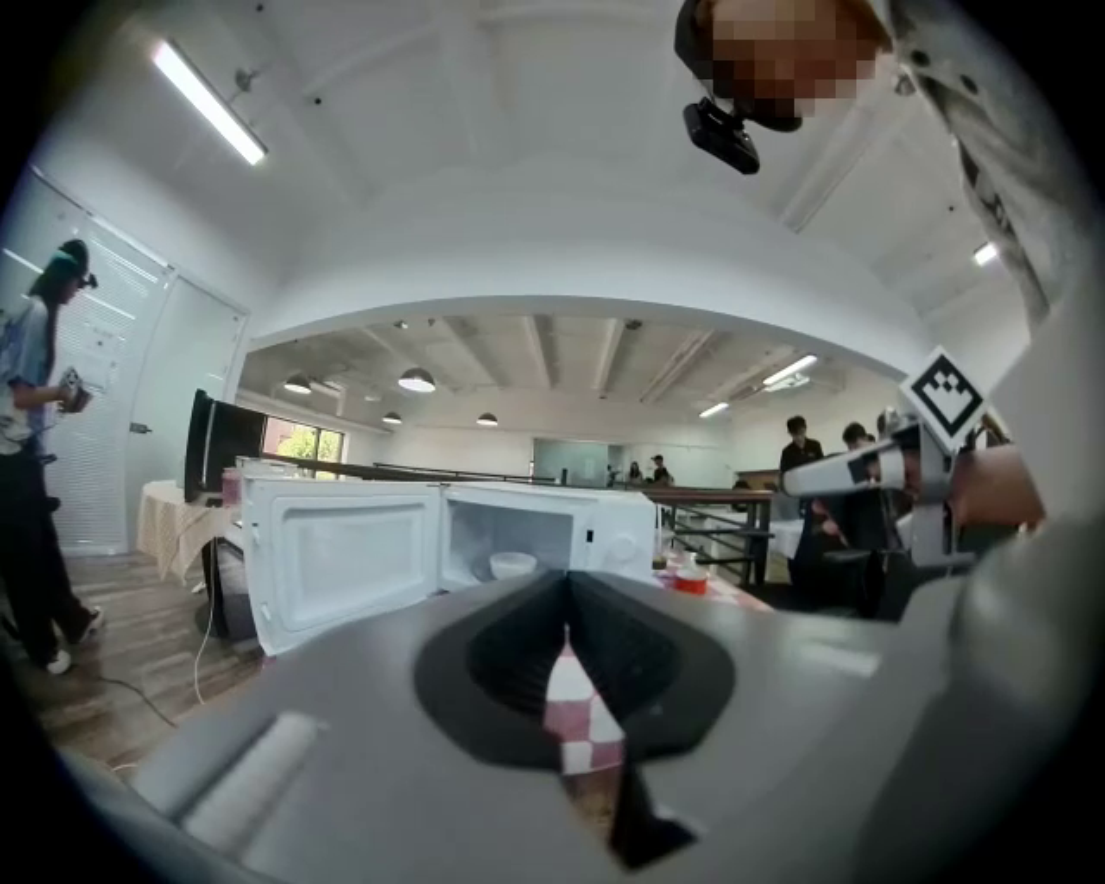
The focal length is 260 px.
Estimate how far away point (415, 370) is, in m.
3.216
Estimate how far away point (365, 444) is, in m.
5.686
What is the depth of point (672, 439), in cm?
557.0
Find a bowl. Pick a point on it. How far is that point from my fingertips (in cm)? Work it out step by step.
Where the fingertips would meet: at (573, 561), depth: about 11.0 cm
Bowl: at (513, 563), depth: about 51.7 cm
Ahead = object depth - fingertip depth = 51.7 - 11.0 = 40.7 cm
Right of the fingertips: about -9.7 cm
Down from the fingertips: about 20.4 cm
Straight-line distance = sqrt(ahead^2 + right^2 + down^2) = sqrt(40.7^2 + (-9.7)^2 + 20.4^2) = 46.5 cm
